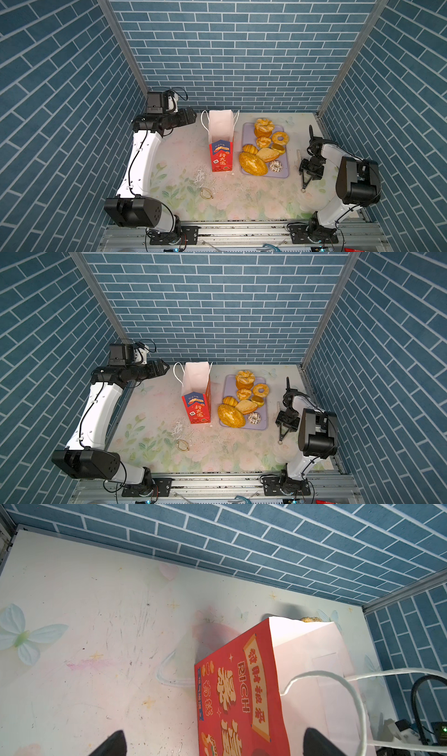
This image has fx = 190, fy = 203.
| fingertips to the paper bag at pixel (x=242, y=707) | 6.1 inches |
